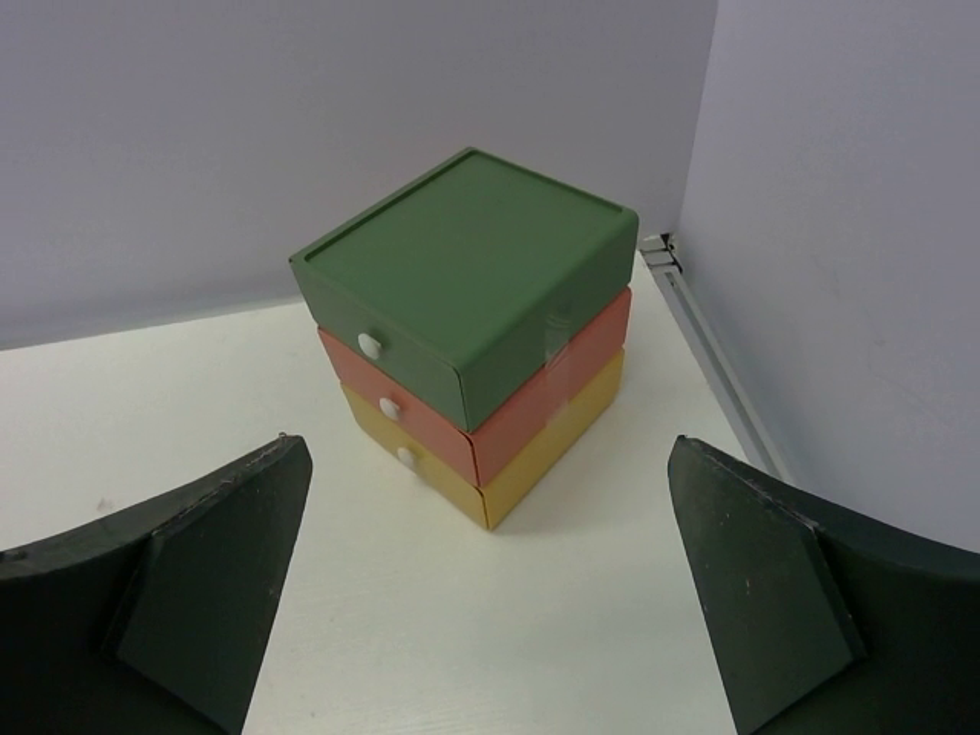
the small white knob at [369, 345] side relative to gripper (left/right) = Left.
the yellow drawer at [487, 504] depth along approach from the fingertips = 6.1 in.
